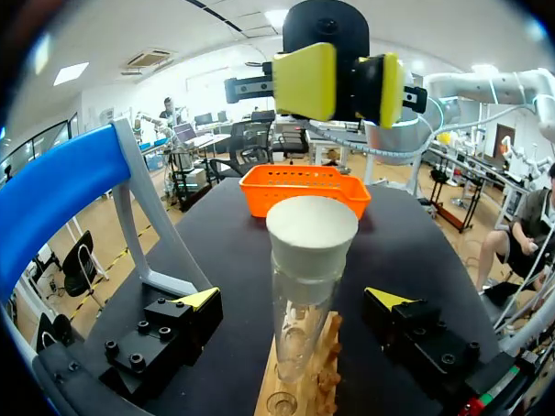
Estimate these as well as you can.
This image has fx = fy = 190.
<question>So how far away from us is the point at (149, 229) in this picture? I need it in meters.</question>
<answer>1.83 m</answer>
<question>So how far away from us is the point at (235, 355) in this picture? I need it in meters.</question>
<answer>0.19 m</answer>
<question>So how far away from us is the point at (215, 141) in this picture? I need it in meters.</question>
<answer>1.96 m</answer>
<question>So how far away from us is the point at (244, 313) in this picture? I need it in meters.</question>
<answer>0.24 m</answer>
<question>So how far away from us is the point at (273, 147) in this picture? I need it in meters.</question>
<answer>2.46 m</answer>
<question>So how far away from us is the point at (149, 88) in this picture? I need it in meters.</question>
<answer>3.65 m</answer>
